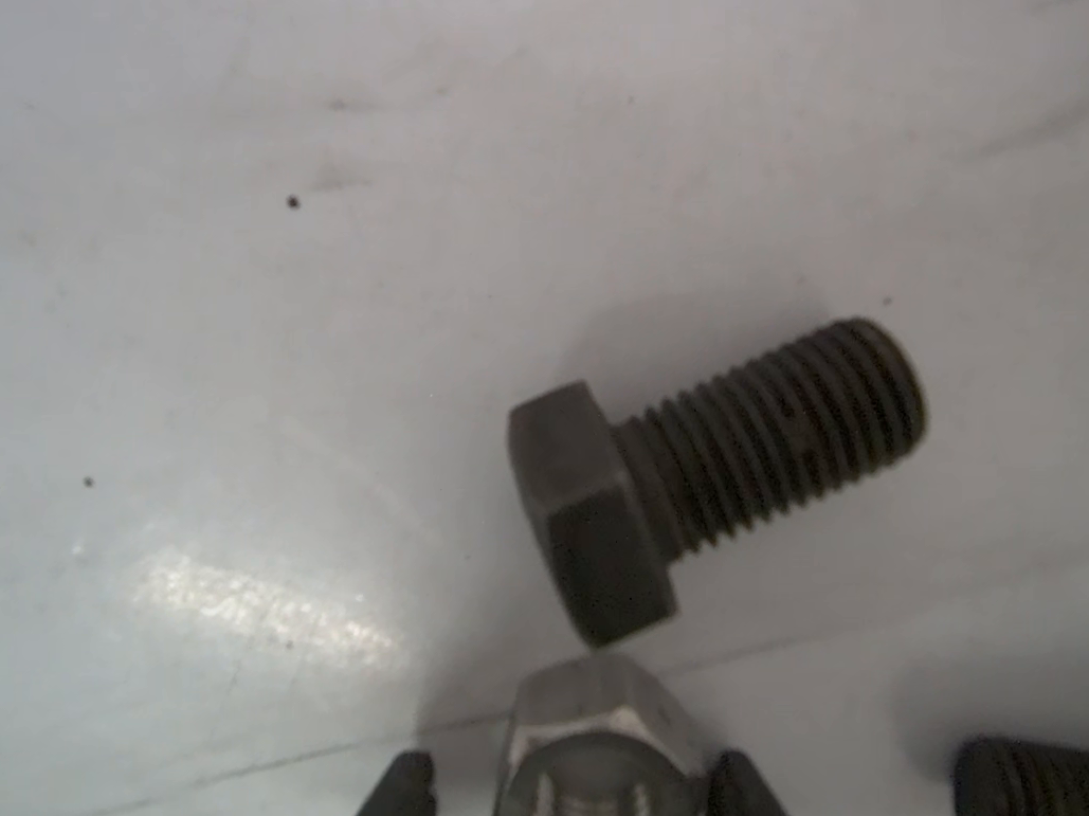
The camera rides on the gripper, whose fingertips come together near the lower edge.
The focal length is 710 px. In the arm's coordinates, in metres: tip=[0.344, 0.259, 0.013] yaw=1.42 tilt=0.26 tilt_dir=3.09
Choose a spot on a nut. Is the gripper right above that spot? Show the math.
Nut: pixel (596, 810)
Where the gripper would land: (571, 803)
Offset right in the image ≈ 0.002 m
Offset up in the image ≈ 0.004 m
Image right, in the arm's axes = (cos(yaw), sin(yaw)) = (cos(1.42), sin(1.42)) = (0.150, 0.989)
Image up, in the arm's axes = (-sin(yaw), cos(yaw)) = (-0.989, 0.150)
Move = offset right · image right + offset up · image up = 0.002 · (0.150, 0.989) + 0.004 · (-0.989, 0.150) = (-0.004, 0.003) m
Target = tip + move = (0.344, 0.259) + (-0.004, 0.003) = (0.340, 0.262) m
Length of the move = √((-0.004)² + 0.003²) = 0.005 m
Lined up (within 0.02 m)? 0.005 < 0.02, so yes
